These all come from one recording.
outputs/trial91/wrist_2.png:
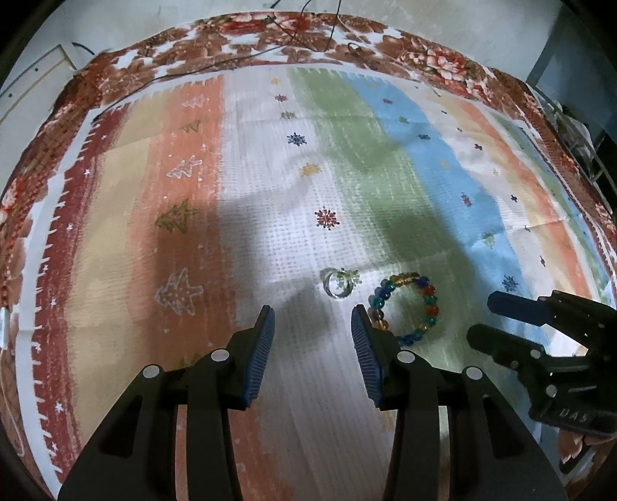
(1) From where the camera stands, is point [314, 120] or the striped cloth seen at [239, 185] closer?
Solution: The striped cloth seen at [239, 185] is closest.
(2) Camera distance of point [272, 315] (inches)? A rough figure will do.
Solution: Around 5 inches.
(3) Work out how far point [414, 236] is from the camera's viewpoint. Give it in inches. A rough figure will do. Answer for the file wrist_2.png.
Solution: Maybe 9 inches.
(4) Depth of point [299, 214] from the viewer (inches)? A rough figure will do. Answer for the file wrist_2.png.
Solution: Somewhere near 8 inches.
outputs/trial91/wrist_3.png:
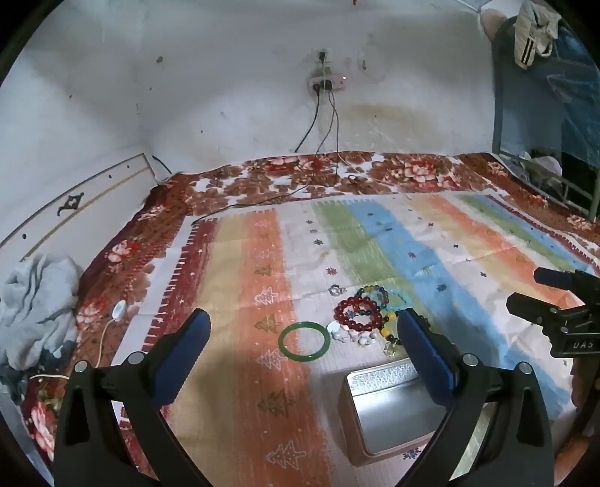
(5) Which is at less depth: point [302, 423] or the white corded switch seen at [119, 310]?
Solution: That's point [302, 423].
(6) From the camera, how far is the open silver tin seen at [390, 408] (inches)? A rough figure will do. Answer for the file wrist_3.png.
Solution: 8 inches from the camera.
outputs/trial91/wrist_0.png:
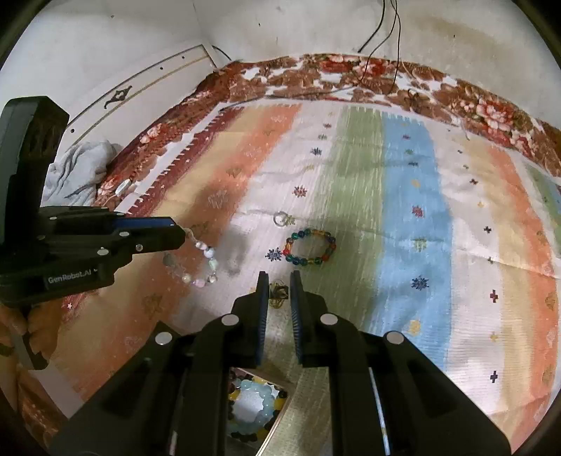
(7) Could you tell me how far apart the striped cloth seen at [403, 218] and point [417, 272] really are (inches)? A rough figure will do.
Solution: Straight line: 3 inches.
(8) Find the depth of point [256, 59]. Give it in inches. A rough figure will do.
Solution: Estimated at 34 inches.
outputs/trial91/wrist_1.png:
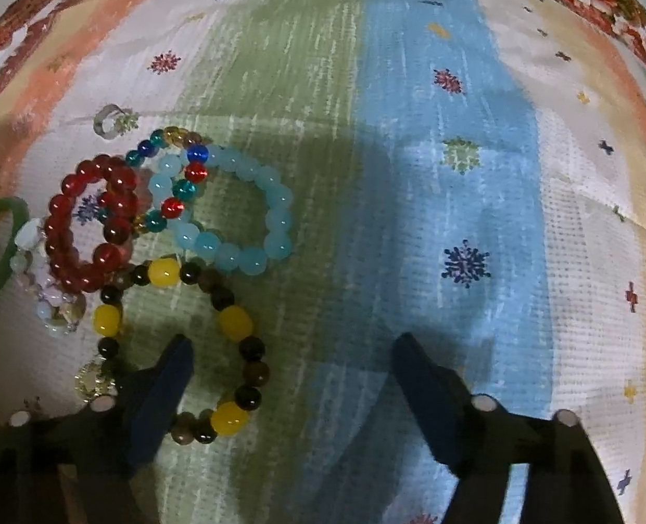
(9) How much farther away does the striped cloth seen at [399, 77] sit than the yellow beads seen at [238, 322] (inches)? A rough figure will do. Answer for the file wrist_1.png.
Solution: It's 2 inches deeper.
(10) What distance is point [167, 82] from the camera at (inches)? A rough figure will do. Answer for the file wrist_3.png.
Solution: It's about 31 inches away.
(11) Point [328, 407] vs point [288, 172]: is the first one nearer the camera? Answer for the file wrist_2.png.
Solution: Yes.
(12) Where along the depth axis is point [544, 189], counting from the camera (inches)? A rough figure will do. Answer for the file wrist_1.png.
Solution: 6 inches.
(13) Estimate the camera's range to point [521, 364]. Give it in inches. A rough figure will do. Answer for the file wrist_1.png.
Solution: Point [521, 364] sits about 5 inches away.
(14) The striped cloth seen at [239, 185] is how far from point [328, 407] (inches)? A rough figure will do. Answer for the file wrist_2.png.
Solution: Estimated: 8 inches.
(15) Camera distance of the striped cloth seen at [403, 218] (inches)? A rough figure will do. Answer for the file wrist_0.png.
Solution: Somewhere near 11 inches.
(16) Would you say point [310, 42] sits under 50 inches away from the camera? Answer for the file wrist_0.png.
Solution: Yes.
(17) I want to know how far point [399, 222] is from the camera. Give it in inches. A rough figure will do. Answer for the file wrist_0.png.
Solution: Close to 11 inches.
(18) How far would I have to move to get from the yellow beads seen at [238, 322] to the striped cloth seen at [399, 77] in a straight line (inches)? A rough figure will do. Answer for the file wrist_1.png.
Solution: roughly 6 inches
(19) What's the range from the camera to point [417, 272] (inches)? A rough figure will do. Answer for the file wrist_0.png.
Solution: 9 inches from the camera.
